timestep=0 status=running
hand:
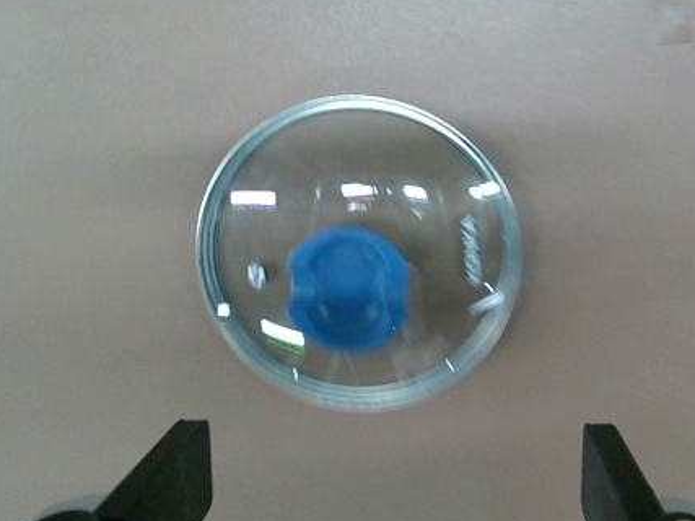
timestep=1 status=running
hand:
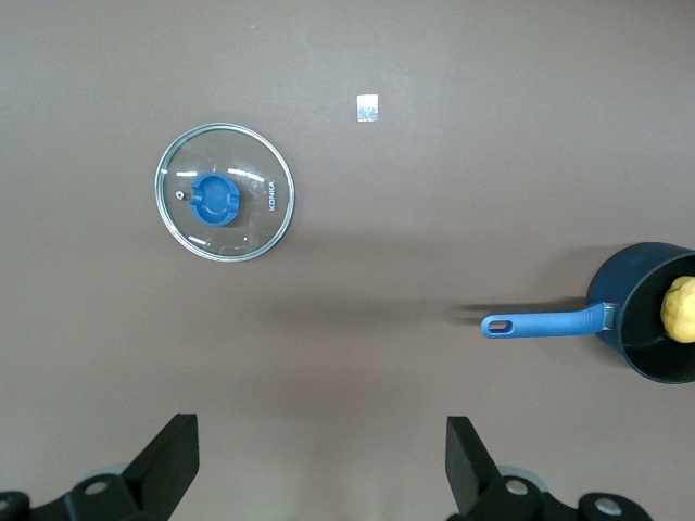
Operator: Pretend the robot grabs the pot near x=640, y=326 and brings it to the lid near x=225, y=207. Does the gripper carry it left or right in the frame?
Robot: left
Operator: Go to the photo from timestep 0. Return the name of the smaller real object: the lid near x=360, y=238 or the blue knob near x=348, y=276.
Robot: the blue knob
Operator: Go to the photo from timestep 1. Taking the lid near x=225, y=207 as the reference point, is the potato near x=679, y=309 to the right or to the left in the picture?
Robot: right
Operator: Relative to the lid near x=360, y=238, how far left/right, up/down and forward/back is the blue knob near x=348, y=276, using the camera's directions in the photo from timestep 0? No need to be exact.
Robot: 5 mm left, 18 mm down, 1 mm back
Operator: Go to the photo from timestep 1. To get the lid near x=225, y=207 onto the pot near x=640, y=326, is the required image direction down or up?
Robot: down
